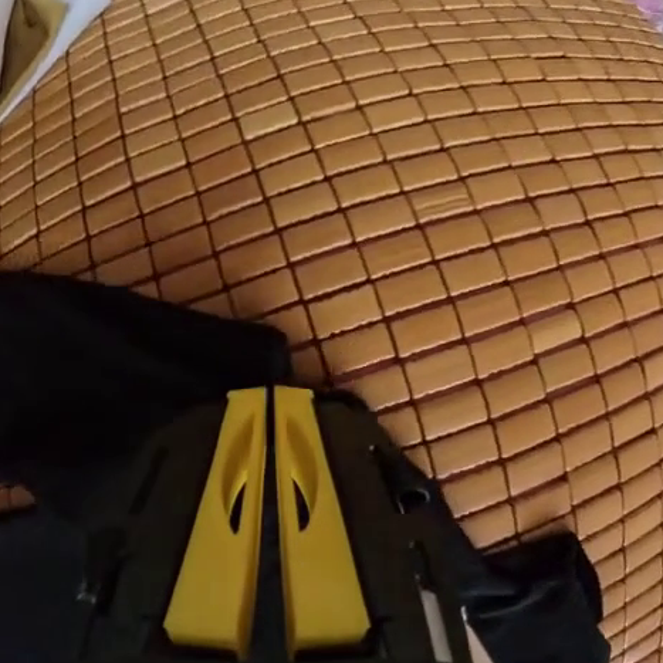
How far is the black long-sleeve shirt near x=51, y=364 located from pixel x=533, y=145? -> 14 in.
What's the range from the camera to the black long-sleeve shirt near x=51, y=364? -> 8 in.
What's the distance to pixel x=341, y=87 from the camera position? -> 10 in.
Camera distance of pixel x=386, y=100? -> 10 in.
